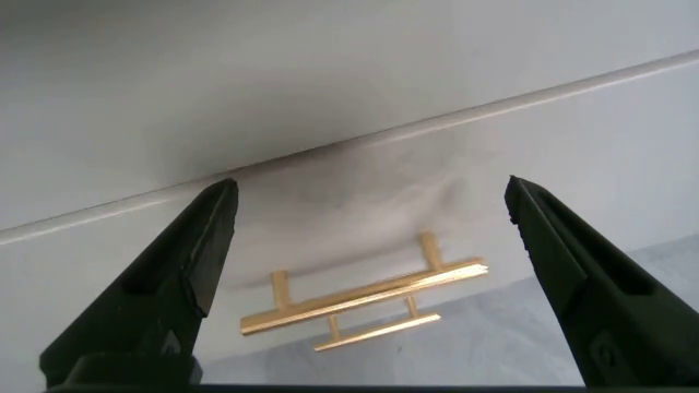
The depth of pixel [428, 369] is 593mm.
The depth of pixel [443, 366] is 588mm.
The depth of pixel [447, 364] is 587mm.
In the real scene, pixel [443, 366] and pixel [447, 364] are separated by 7mm, point to point.
